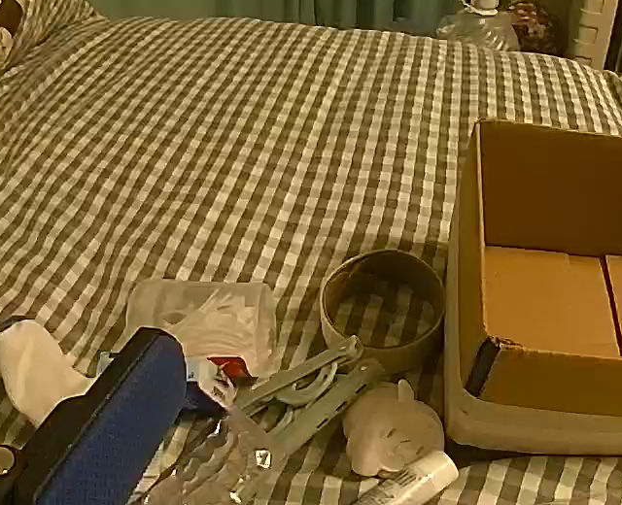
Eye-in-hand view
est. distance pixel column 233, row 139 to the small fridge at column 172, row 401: Not found
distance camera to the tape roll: 41.0 cm
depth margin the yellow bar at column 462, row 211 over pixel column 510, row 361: Yellow bar not visible
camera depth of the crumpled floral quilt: Not found
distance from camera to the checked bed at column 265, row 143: 54.7 cm
